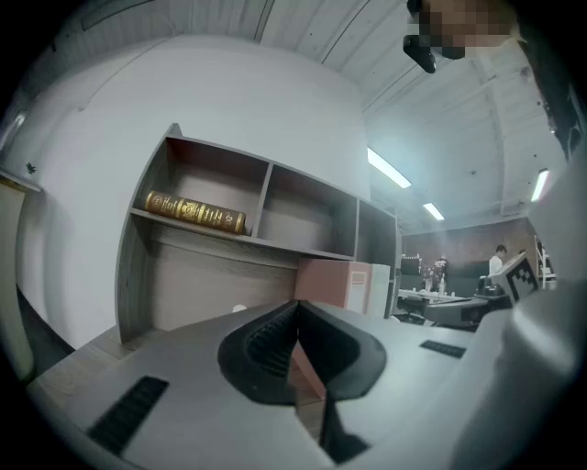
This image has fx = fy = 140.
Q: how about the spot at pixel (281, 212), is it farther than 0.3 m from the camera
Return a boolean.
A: True
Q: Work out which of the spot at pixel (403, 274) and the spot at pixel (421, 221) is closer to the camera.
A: The spot at pixel (403, 274).
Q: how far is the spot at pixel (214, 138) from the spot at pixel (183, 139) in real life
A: 0.199 m.
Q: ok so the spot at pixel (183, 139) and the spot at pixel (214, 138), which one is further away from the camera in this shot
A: The spot at pixel (214, 138).
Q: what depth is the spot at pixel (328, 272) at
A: 0.299 m.
